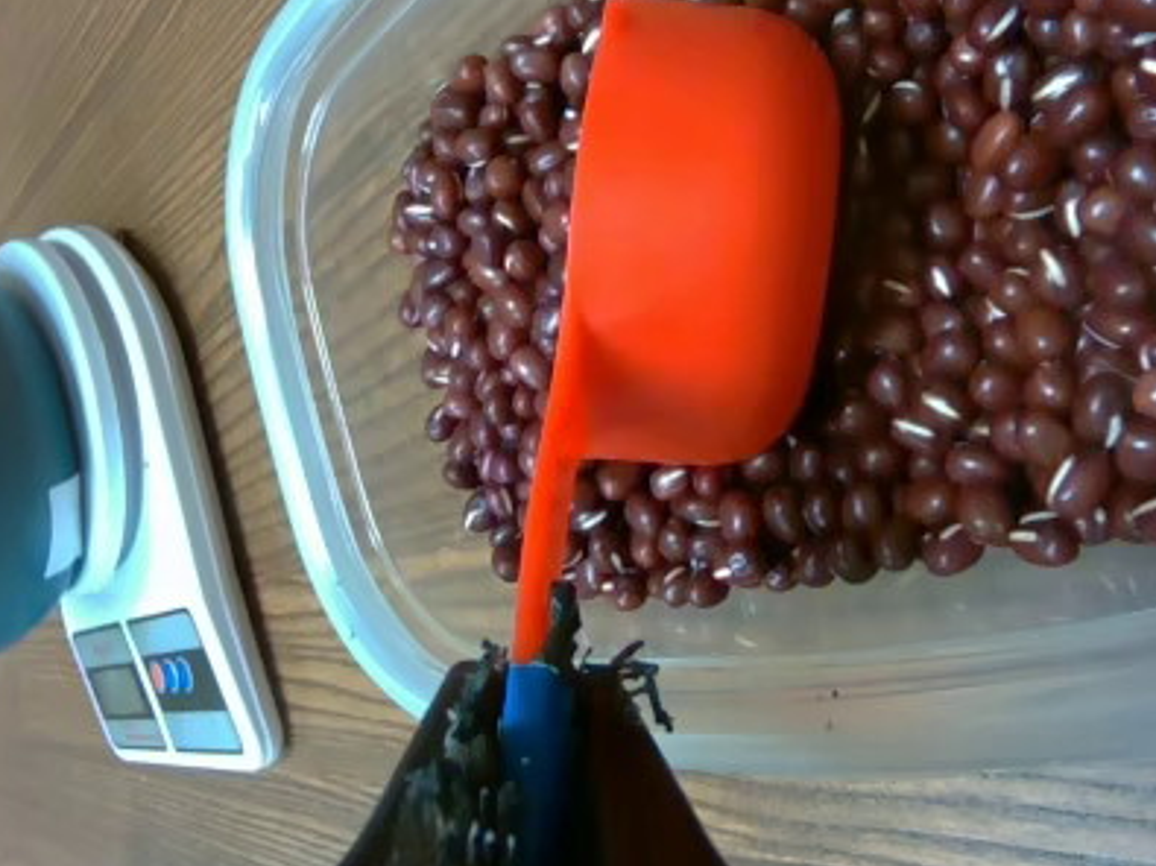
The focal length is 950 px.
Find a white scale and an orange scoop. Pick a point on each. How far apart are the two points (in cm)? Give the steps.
White scale: at (156, 624), depth ≈ 35.5 cm
Orange scoop: at (703, 209), depth ≈ 10.6 cm
Gap in the image plane ≈ 20.3 cm
Depth gap = 35.5 - 10.6 = 24.9 cm
Total distance = √(gap in the image plane² + depth gap²) = √(20.3² + 24.9²) = 32.1 cm
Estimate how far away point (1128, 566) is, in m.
0.099
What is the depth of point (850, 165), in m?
0.126
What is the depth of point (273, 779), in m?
0.349
